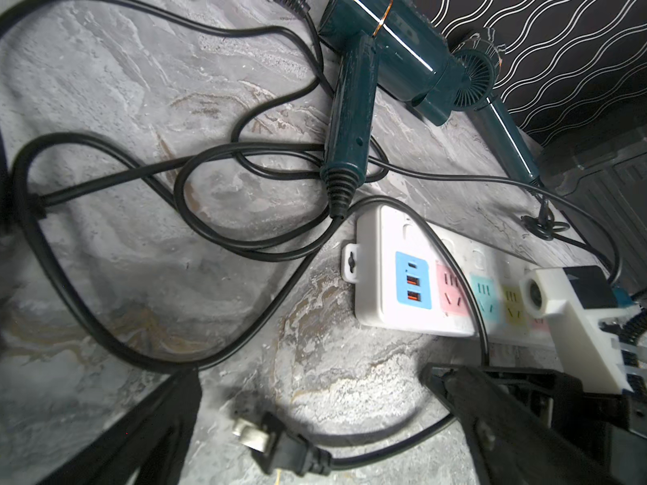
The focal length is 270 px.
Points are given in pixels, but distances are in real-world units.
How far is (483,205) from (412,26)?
0.672ft

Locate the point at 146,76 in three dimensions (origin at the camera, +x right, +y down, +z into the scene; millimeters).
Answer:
(-108, -96, 165)

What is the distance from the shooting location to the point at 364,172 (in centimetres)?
18.4

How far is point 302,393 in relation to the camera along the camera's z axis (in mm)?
163

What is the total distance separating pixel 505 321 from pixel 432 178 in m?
0.14

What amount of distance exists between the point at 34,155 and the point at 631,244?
2.270 feet

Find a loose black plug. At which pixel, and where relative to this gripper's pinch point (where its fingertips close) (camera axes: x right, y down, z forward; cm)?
(278,445), offset (-2.2, 3.7, 2.6)

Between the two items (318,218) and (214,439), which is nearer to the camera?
(214,439)

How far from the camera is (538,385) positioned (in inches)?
6.57

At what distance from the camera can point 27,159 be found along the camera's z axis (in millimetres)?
120

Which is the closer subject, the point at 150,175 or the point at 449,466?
the point at 150,175

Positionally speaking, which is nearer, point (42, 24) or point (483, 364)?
point (42, 24)

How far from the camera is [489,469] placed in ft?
0.28

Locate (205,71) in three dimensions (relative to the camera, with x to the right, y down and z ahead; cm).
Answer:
(-8.2, -11.2, 18.6)

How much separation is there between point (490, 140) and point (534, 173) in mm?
71

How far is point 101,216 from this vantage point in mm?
136

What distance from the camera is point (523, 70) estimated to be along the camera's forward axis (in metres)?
0.42

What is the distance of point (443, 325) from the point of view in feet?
0.63
